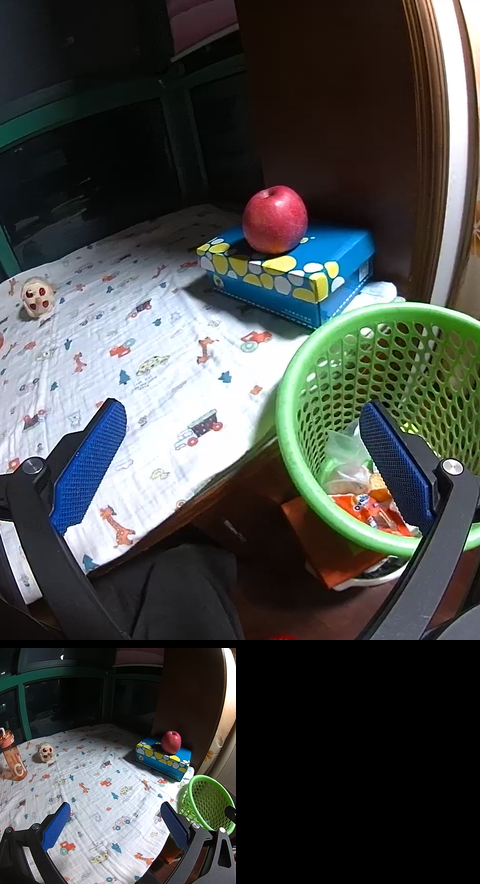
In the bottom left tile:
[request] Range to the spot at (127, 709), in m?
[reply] Maybe 0.753 meters.
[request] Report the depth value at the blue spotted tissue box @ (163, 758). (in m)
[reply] Roughly 0.396 meters from the viewpoint.
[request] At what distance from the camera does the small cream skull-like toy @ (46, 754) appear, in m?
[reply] It's 0.414 meters away.
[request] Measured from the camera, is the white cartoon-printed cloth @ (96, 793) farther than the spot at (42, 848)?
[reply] yes
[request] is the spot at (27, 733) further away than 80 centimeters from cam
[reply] no
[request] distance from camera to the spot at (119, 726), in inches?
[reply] 33.7 inches, roughly.
